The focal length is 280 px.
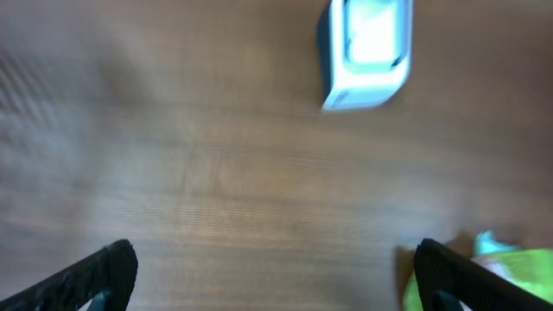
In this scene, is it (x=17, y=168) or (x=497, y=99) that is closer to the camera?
(x=17, y=168)

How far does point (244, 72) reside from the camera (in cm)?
35.1

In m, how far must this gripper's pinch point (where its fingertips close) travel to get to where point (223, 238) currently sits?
0.24

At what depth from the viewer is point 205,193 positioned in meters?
0.32

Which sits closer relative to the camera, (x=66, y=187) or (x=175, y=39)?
(x=66, y=187)

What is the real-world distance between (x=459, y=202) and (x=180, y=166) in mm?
372

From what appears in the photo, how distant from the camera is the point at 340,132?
0.36 meters

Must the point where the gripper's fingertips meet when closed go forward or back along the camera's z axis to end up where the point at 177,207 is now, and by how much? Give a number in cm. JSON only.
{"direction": "forward", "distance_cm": 22.0}

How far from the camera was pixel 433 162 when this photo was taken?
15.15 inches

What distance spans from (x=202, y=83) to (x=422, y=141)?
0.30 meters

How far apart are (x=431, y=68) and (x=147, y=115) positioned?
392 millimetres

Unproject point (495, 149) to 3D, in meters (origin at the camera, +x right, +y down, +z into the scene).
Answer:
(0.321, -0.011, 0.409)

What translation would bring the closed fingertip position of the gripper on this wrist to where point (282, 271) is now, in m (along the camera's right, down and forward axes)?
(0.007, 0.101, 0.232)

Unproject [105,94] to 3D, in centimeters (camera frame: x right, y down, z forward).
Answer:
(-19.5, -7.0, 31.6)

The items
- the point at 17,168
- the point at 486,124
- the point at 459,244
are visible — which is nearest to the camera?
the point at 17,168

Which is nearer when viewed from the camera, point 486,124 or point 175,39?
point 175,39

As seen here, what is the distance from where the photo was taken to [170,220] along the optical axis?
31.2 cm

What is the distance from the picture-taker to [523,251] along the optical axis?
1.110ft

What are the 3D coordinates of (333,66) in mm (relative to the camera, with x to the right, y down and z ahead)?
(60, -98, 303)

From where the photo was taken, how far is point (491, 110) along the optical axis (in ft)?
1.36

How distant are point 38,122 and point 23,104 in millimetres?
24

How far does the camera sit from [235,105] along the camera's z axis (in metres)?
0.34

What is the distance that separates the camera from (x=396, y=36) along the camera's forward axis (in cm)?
31.0

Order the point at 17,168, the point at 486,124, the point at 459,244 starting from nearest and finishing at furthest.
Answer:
the point at 17,168 → the point at 459,244 → the point at 486,124

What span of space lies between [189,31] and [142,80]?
84 mm

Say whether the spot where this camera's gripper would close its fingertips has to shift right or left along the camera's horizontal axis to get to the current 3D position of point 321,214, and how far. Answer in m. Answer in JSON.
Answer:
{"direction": "right", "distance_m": 0.056}

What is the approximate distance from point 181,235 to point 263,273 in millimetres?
104
